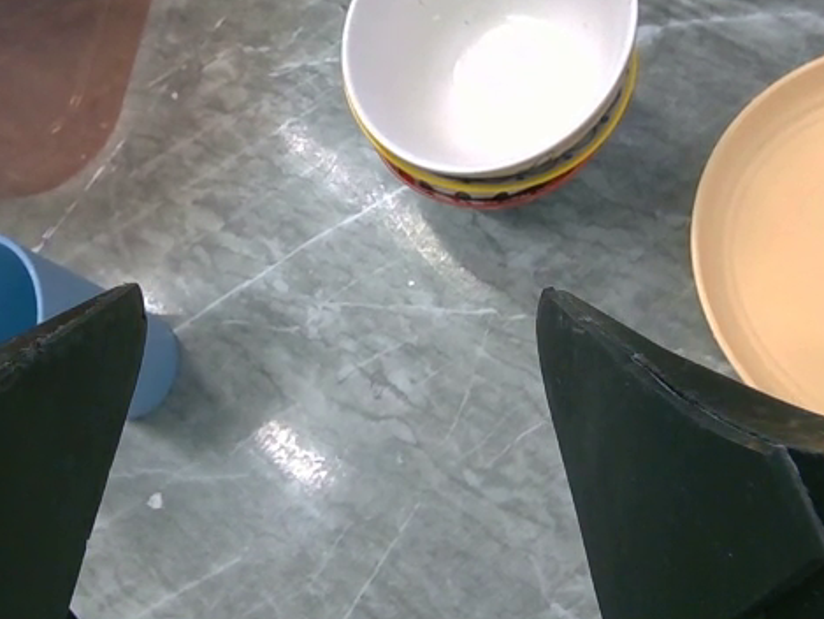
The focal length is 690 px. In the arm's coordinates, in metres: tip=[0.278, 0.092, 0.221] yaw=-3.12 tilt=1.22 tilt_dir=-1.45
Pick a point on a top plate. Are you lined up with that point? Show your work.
Top plate: pixel (802, 201)
Where the gripper would land if lowered vertically: (475, 389)
Offset right in the picture ≈ 0.157 m
Offset up in the picture ≈ 0.080 m
Picture right, in the arm's axes = (cos(yaw), sin(yaw)) = (cos(-3.12), sin(-3.12)) = (-1.000, -0.022)
Picture up, in the arm's axes = (-sin(yaw), cos(yaw)) = (0.022, -1.000)
Move = offset right * picture right + offset up * picture up = 0.157 * (-1.000, -0.022) + 0.080 * (0.022, -1.000) = (-0.155, -0.083) m
Target = tip + move = (0.278, 0.092) + (-0.155, -0.083) = (0.123, 0.009) m
Length of the move = sqrt((-0.155)^2 + (-0.083)^2) = 0.176 m
Lined up (within 0.02 m)? 0.176 >= 0.02, so no
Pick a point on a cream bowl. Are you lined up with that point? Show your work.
Cream bowl: pixel (491, 29)
Where the gripper would land if lowered vertically: (475, 389)
Offset right in the picture ≈ 0.026 m
Offset up in the picture ≈ 0.153 m
Picture right, in the arm's axes = (cos(yaw), sin(yaw)) = (cos(-3.12), sin(-3.12)) = (-1.000, -0.022)
Picture up, in the arm's axes = (-sin(yaw), cos(yaw)) = (0.022, -1.000)
Move = offset right * picture right + offset up * picture up = 0.026 * (-1.000, -0.022) + 0.153 * (0.022, -1.000) = (-0.023, -0.154) m
Target = tip + move = (0.278, 0.092) + (-0.023, -0.154) = (0.255, -0.062) m
Length of the move = sqrt((-0.023)^2 + (-0.154)^2) = 0.156 m
Lined up (within 0.02 m)? 0.156 >= 0.02, so no
